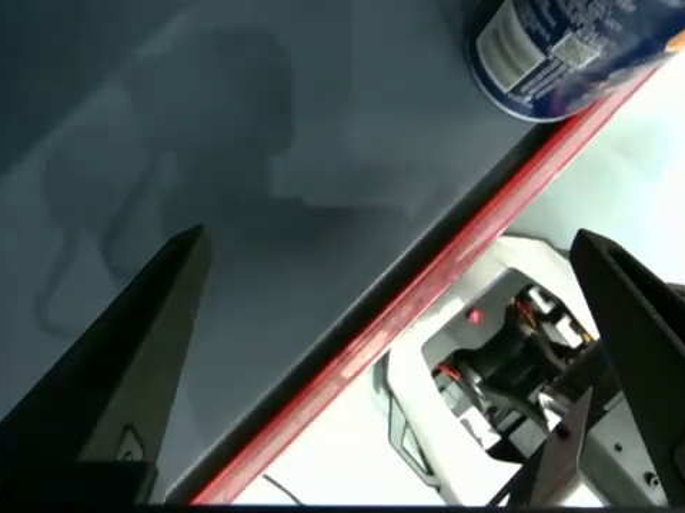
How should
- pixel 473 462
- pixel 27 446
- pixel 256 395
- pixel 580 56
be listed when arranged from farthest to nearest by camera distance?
pixel 473 462, pixel 256 395, pixel 580 56, pixel 27 446

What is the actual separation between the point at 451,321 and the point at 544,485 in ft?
2.213

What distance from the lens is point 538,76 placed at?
16.5 centimetres

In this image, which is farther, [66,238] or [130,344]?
[66,238]

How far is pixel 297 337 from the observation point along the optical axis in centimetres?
19.8

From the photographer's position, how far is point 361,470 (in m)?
1.133

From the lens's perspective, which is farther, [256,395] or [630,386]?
[256,395]

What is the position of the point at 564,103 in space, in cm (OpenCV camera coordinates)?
(8.5, -5.9, 17.6)

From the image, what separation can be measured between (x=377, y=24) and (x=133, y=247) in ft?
0.460

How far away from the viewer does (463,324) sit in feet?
3.300

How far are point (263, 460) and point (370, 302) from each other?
85 mm

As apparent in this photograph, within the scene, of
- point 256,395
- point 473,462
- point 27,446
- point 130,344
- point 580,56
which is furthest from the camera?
point 473,462

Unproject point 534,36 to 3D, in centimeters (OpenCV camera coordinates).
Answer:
(6.3, -7.2, 15.1)

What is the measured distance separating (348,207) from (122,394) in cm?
13.4

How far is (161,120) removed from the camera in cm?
19.9

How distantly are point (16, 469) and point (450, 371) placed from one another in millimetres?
1011

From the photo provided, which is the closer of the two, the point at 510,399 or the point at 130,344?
the point at 130,344

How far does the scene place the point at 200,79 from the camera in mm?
200

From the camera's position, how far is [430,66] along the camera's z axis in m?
0.202

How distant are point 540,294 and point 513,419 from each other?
0.294 meters

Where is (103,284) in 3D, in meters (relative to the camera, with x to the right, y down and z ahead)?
(-0.099, 0.012, 0.197)

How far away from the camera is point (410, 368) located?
0.978 meters

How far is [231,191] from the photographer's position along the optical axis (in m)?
0.199
